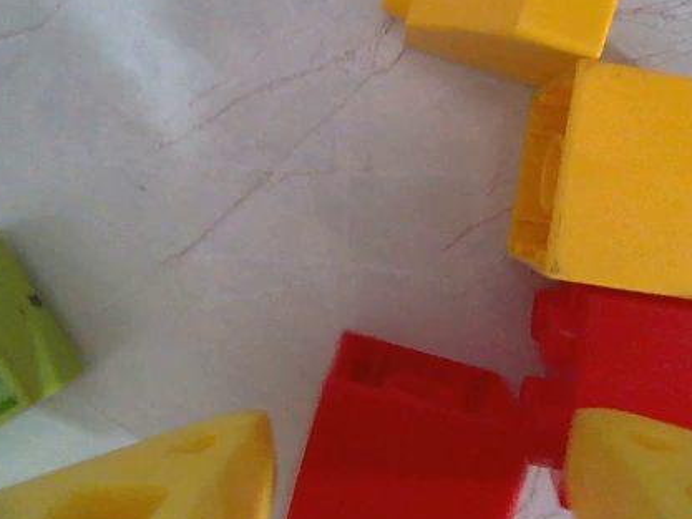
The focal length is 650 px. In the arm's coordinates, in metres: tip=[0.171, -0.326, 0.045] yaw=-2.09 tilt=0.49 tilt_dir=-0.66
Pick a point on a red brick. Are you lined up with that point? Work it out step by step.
Red brick: at (394, 494)
Spot straight below the gripper: (422, 444)
Offset right in the image ≈ -0.005 m
Offset up in the image ≈ -0.006 m
Image right, in the arm's axes = (cos(yaw), sin(yaw)) = (cos(-2.09), sin(-2.09)) = (-0.496, -0.868)
Image up, in the arm's axes = (-sin(yaw), cos(yaw)) = (0.868, -0.496)
Move = offset right × image right + offset up × image up = -0.005 × (-0.496, -0.868) + (-0.006) × (0.868, -0.496) = (-0.003, 0.007) m
Goal = tip + move = (0.171, -0.326) + (-0.003, 0.007) = (0.168, -0.319) m
Length of the move = √((-0.003)² + 0.007²) = 0.008 m
Lined up (within 0.02 m)? 0.008 < 0.02, so yes
